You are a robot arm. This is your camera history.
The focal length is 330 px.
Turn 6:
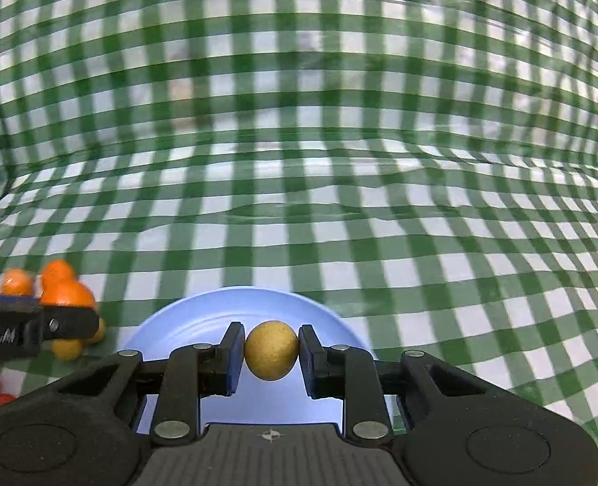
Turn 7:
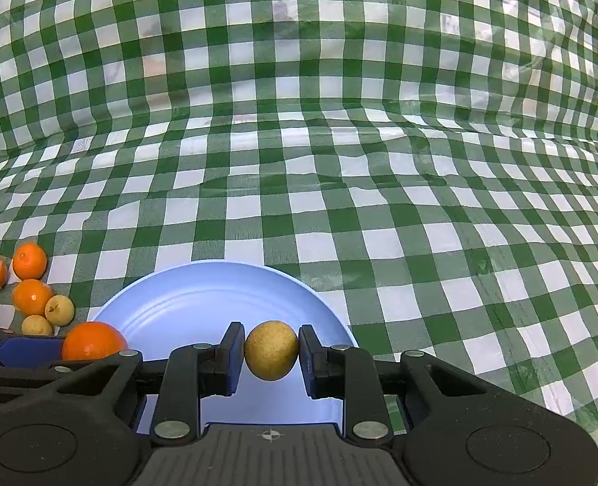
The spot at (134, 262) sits 277 mm from the camera.
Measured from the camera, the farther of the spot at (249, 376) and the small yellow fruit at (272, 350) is the spot at (249, 376).
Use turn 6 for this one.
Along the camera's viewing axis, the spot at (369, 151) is 457 mm out.
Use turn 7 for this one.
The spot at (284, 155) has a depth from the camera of 380 mm.
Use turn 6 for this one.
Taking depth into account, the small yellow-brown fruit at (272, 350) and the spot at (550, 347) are 297 mm apart.
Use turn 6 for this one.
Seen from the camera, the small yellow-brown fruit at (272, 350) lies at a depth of 126 mm.
